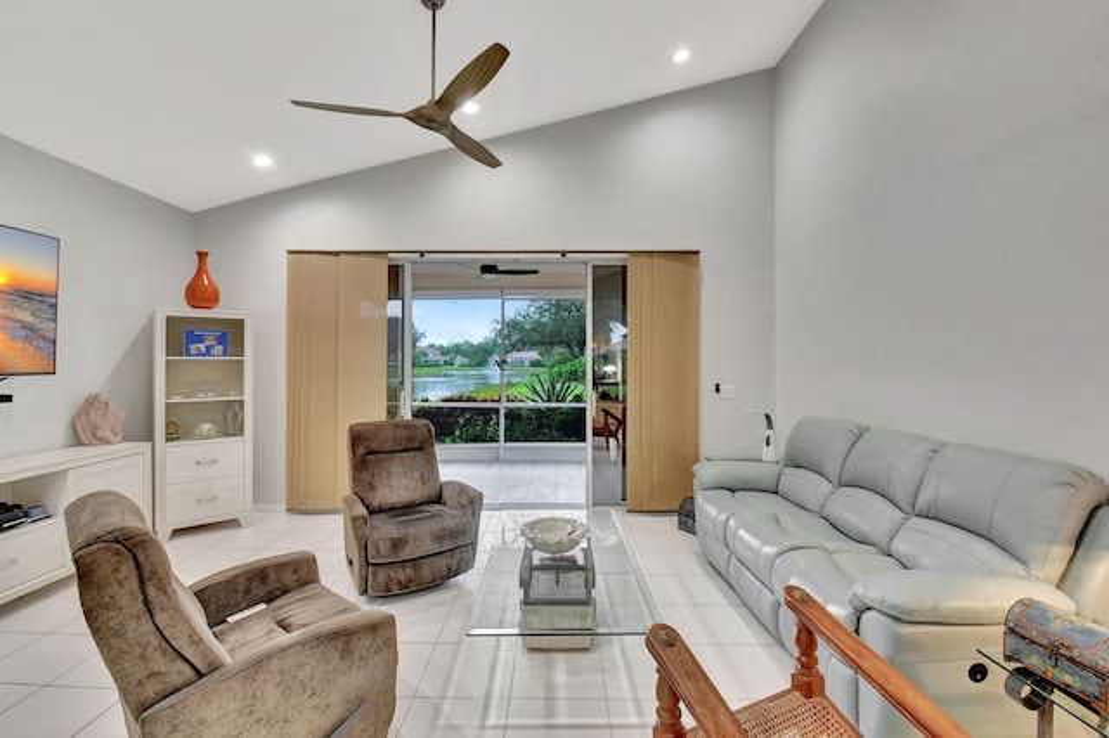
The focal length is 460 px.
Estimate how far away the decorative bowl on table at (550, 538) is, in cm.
238.7
